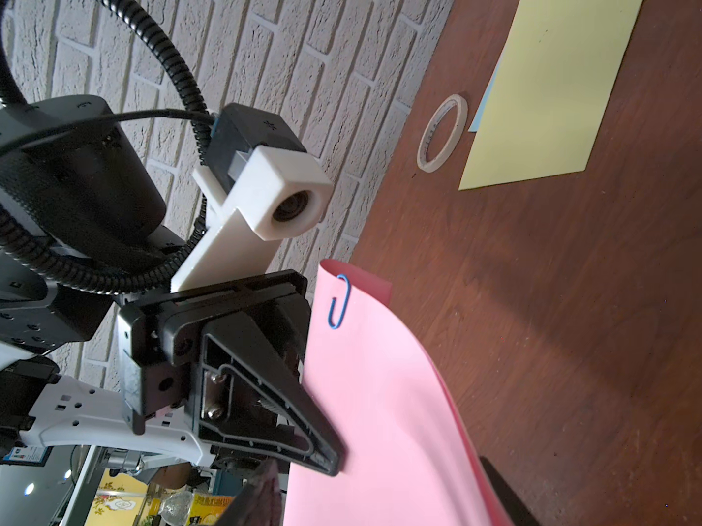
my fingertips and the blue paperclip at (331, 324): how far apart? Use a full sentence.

The blue paperclip at (331, 324) sits 5.6 centimeters from the gripper's fingertips.

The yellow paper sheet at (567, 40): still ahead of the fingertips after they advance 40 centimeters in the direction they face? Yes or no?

no

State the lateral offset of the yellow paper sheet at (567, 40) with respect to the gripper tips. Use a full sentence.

The side-to-side move that centers the gripper on the yellow paper sheet at (567, 40) is 15.3 centimeters right.

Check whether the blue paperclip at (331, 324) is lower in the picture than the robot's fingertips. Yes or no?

No.

